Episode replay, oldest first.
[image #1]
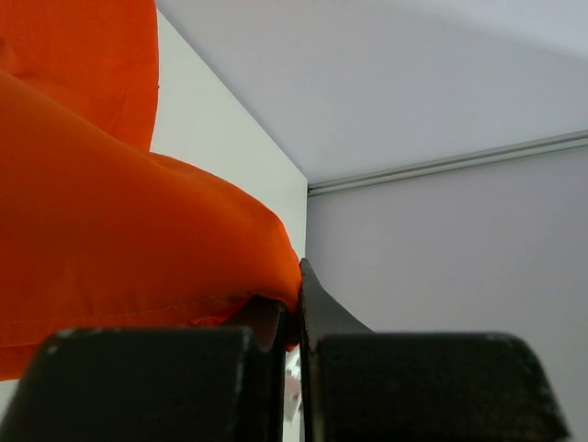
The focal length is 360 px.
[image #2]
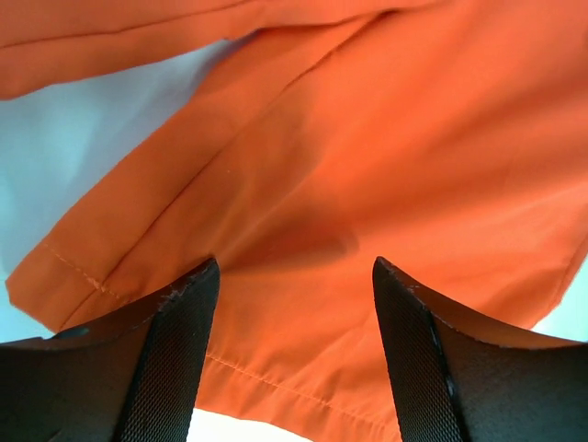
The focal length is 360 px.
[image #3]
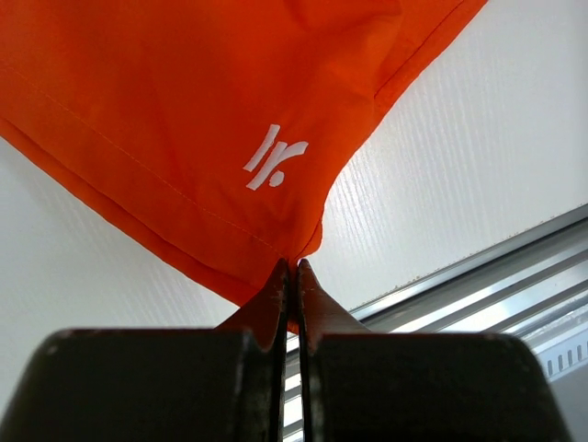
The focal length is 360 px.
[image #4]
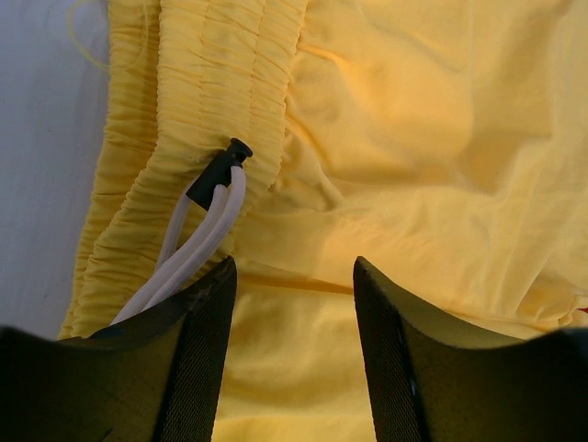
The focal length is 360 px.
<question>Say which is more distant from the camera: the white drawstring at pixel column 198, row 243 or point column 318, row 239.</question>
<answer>point column 318, row 239</answer>
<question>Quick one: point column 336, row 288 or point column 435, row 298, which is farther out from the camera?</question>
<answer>point column 435, row 298</answer>
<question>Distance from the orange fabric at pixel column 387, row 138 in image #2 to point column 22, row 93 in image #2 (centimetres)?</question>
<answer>13.6</answer>
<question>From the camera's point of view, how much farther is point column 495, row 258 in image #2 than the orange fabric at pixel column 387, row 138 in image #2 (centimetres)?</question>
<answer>6.1</answer>
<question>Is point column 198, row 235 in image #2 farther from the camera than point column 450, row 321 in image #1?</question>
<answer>no</answer>
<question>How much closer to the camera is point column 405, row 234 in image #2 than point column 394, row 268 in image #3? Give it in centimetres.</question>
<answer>8.1</answer>
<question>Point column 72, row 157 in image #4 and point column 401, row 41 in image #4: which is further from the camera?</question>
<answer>point column 401, row 41 in image #4</answer>
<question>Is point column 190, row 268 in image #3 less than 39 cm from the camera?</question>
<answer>yes</answer>
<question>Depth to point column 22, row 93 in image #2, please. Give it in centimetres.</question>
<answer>10.4</answer>
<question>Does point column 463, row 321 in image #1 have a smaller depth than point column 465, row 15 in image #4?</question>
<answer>no</answer>
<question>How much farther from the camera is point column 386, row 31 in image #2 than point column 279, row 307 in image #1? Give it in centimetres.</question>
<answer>4.6</answer>
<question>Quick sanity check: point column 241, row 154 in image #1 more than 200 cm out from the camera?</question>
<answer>no</answer>
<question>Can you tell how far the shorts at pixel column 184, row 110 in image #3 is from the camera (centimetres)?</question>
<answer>19.6</answer>
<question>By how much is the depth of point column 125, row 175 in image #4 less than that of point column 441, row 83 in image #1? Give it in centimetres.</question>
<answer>57.6</answer>
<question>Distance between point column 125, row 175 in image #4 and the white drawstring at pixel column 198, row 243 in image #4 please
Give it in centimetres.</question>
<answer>3.7</answer>
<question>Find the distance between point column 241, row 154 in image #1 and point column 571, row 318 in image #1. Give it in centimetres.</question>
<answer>73.4</answer>
